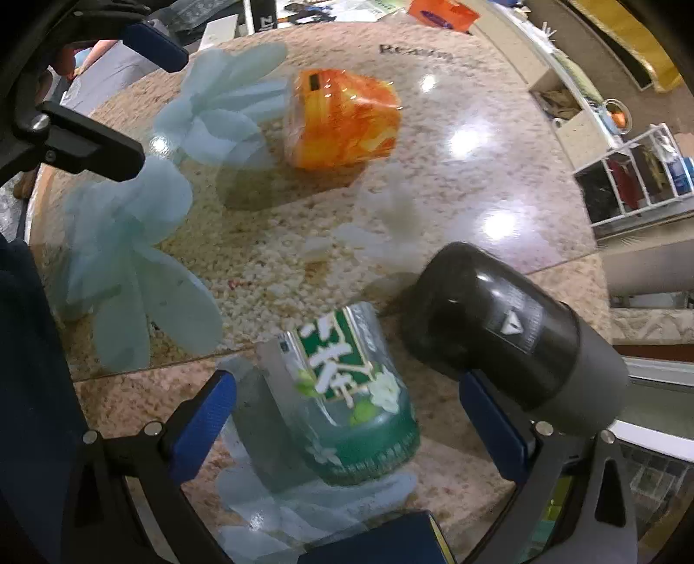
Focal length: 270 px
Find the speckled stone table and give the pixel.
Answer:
column 456, row 187
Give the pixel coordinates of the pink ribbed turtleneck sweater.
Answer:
can't see any pink ribbed turtleneck sweater
